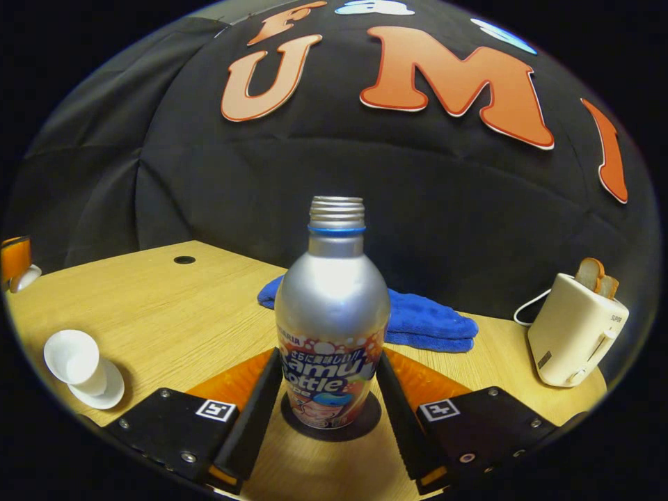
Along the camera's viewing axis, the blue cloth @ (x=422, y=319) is 13 inches out.
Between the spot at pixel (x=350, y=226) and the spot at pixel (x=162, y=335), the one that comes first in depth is the spot at pixel (x=350, y=226).
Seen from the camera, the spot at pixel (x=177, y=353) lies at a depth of 7 inches.
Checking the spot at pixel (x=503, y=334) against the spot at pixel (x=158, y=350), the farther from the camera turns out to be the spot at pixel (x=503, y=334).
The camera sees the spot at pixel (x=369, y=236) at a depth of 16 inches.
